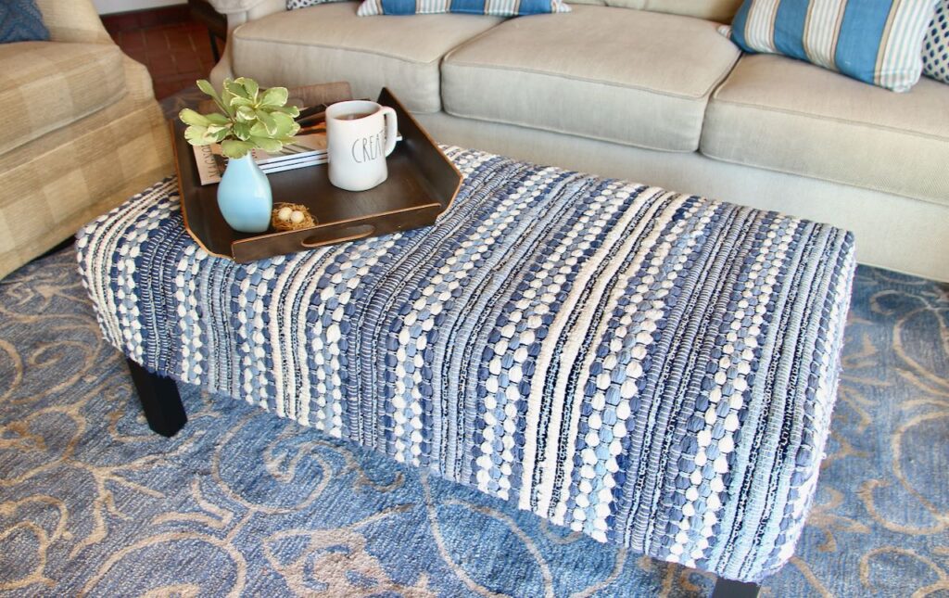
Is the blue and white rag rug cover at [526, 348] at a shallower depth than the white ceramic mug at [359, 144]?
yes

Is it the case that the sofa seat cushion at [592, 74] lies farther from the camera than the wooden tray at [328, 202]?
yes

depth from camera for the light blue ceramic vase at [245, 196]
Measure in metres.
1.512 m

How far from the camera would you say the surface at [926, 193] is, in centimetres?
196.0 cm

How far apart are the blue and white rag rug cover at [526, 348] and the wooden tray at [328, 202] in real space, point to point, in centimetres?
44.4 cm

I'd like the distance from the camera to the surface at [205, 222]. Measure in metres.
1.572 m

